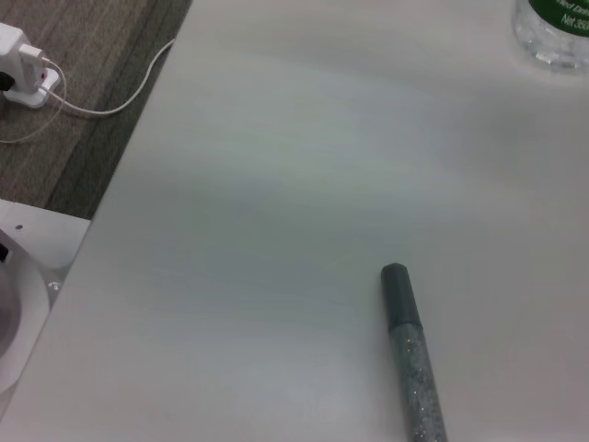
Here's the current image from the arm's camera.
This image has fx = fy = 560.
[INFO] point (251, 272) depth from viewpoint (cm): 25.4
[INFO] the plug located at (23, 64)-point (71, 390) closer to camera: point (71, 390)
[INFO] closer: point (432, 229) or the grey pen-shaped art knife located at (409, 359): grey pen-shaped art knife located at (409, 359)
[INFO] lens-to-point (8, 88) distance (cm): 111.3
